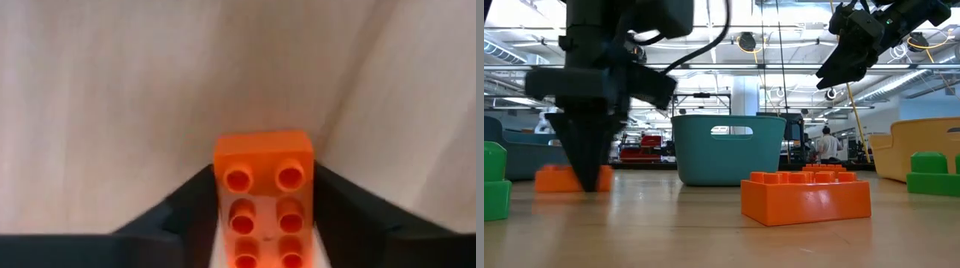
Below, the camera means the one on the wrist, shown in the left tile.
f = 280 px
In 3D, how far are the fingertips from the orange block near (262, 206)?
Close to 18 mm.
